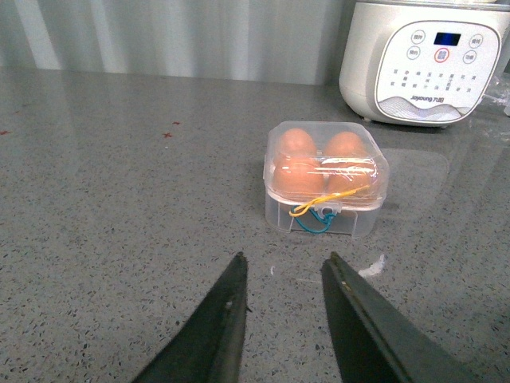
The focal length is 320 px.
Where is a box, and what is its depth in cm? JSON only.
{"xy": [327, 169], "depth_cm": 24.5}
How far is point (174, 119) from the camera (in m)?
0.49
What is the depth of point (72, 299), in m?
0.20
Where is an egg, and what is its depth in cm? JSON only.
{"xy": [298, 179], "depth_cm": 24.5}
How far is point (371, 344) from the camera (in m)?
0.07
